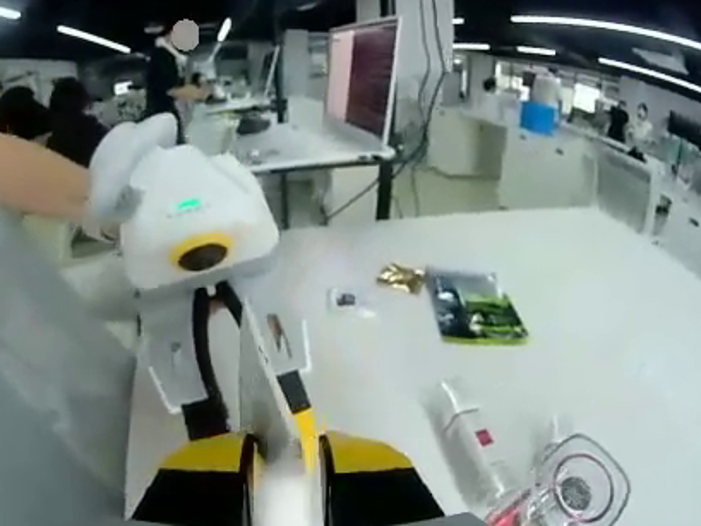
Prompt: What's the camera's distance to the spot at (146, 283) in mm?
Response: 149 millimetres

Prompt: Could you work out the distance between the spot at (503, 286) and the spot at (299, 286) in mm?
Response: 297 millimetres

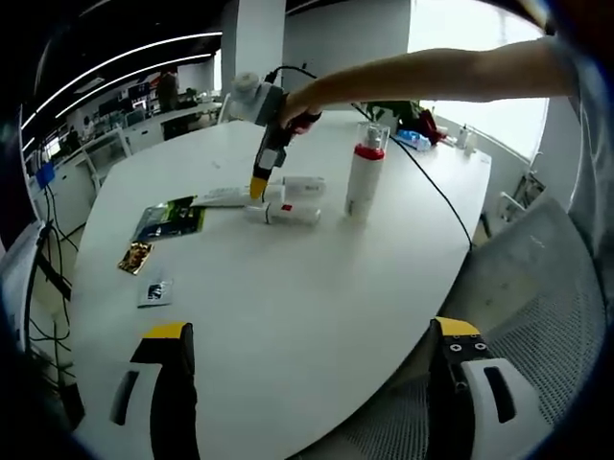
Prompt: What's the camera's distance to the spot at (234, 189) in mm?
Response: 356 millimetres

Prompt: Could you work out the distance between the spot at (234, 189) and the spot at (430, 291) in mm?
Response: 368 millimetres

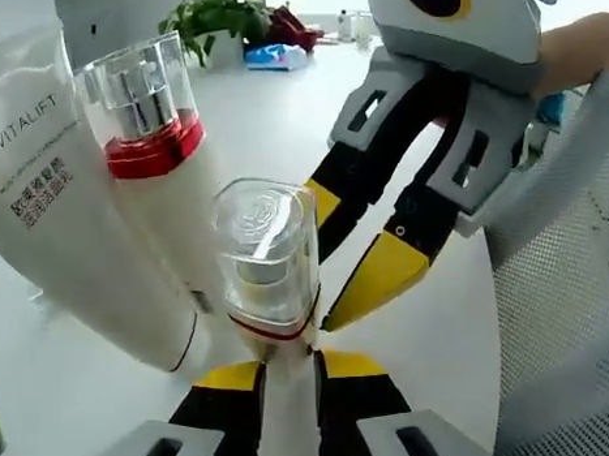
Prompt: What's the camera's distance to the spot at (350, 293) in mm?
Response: 102 millimetres

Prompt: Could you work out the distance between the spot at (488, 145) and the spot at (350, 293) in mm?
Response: 80 millimetres

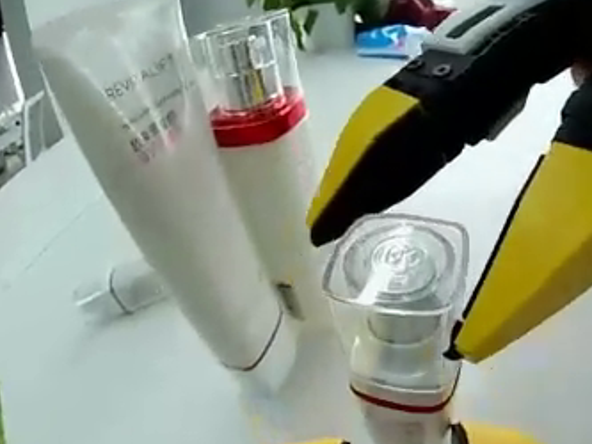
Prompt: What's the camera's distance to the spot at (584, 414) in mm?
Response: 123 millimetres

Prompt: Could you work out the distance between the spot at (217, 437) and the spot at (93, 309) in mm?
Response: 150 millimetres

